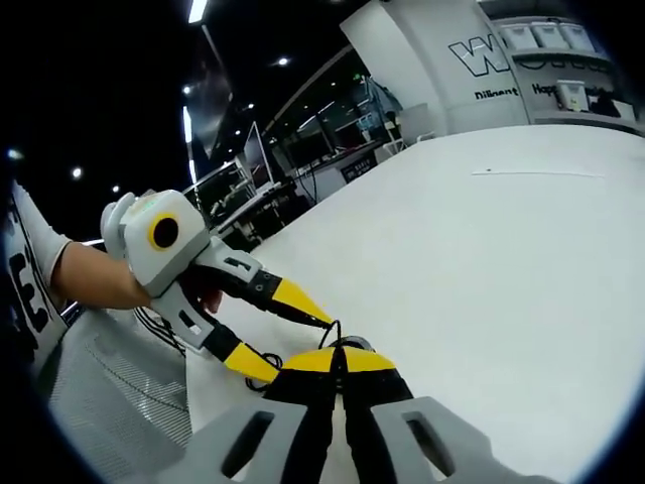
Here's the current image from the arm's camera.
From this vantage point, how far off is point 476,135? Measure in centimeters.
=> About 59.9 centimeters.
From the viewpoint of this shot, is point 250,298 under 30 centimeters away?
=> Yes.
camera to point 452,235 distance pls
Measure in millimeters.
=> It's roughly 217 millimeters from the lens.
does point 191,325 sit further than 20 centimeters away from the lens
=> No.
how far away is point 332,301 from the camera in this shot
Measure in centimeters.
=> 22.3 centimeters, roughly.
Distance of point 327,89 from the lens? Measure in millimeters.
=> 3095 millimeters from the camera.
